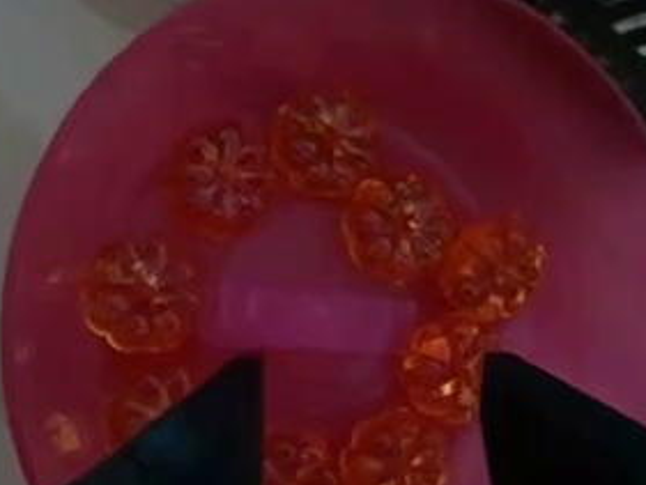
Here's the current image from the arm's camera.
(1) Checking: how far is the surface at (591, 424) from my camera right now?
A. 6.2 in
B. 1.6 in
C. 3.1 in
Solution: C.
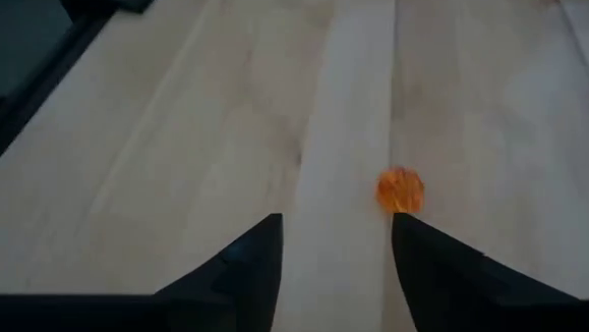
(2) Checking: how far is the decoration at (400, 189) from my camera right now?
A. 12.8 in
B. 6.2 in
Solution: B.
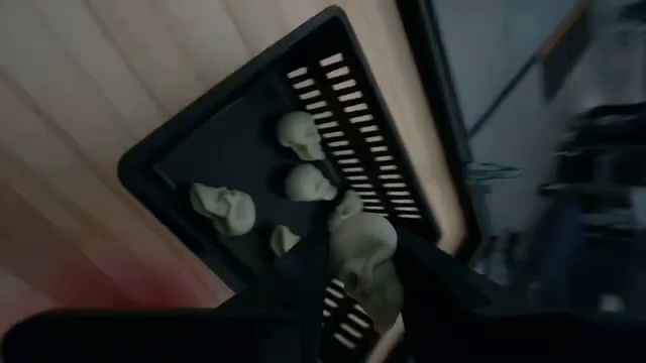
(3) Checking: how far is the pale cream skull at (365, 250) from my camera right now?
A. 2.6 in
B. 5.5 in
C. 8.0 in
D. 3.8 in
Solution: D.
